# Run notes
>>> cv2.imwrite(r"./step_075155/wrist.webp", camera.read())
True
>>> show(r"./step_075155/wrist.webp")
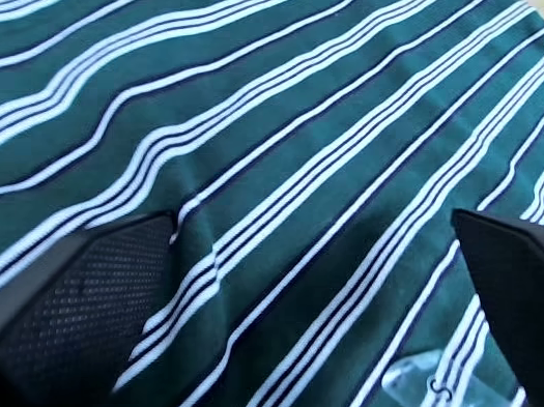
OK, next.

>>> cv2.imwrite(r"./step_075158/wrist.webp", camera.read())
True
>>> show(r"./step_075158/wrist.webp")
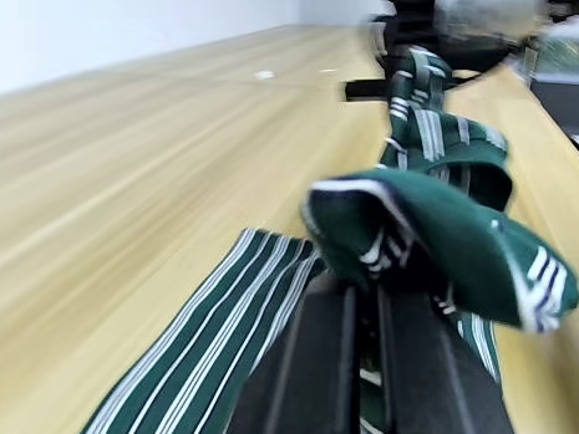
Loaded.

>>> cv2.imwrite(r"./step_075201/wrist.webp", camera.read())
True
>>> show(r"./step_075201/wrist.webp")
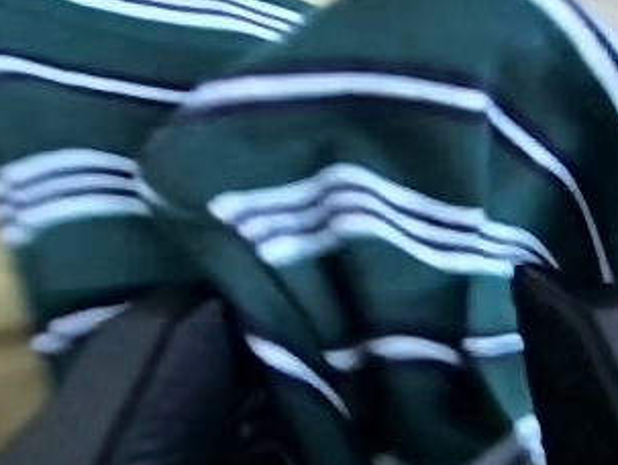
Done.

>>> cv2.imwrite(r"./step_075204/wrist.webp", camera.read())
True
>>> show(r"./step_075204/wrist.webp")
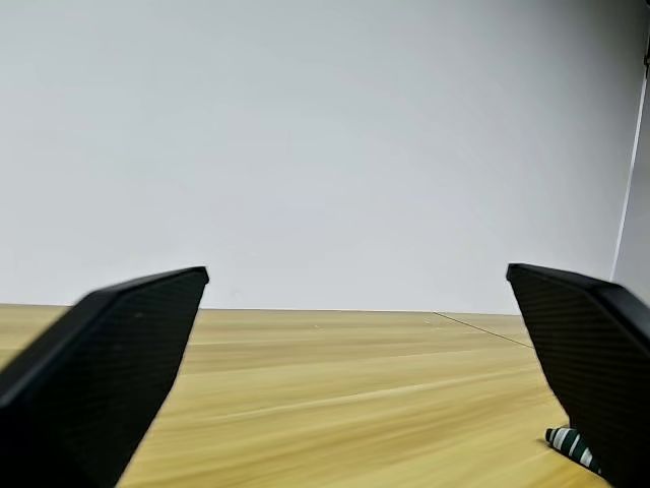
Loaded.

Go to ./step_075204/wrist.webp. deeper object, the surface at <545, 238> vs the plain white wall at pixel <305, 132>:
the surface at <545, 238>
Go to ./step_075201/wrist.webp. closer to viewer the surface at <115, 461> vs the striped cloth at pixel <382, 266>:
the surface at <115, 461>
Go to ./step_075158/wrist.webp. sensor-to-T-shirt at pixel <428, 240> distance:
7 centimetres
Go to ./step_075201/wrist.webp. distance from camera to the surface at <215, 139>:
9 centimetres
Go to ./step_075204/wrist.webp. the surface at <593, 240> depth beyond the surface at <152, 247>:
65 centimetres
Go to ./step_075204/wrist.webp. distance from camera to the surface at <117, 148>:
64 centimetres
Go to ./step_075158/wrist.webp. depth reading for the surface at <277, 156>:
50 centimetres
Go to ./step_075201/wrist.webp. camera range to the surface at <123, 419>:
6 centimetres
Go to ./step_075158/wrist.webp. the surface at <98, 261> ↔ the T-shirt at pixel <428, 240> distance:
31 centimetres
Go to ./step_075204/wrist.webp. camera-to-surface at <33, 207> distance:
60 centimetres
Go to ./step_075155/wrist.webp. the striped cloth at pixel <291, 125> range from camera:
13 centimetres
